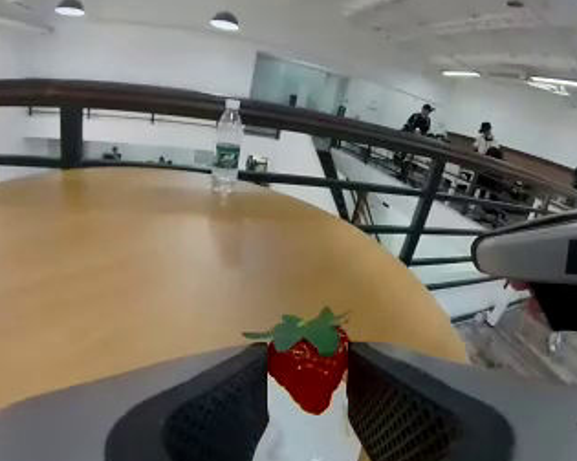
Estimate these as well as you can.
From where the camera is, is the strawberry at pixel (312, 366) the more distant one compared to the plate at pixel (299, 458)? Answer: No.
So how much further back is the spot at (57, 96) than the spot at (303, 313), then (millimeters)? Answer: Approximately 234 mm.
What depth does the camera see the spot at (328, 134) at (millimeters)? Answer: Approximately 867 mm.
